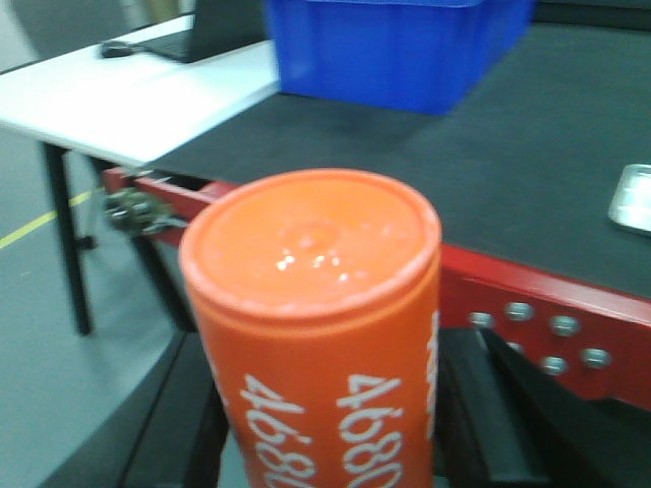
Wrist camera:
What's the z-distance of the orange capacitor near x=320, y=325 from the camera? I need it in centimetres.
7.5 centimeters from the camera.
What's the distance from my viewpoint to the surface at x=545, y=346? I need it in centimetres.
47.9 centimeters from the camera.
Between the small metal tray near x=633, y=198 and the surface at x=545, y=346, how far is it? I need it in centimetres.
Somewhere around 21.5 centimeters.
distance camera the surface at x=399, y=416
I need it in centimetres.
9.0 centimeters or so.
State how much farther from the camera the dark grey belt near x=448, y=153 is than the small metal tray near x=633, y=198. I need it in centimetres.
About 13.1 centimeters further away.
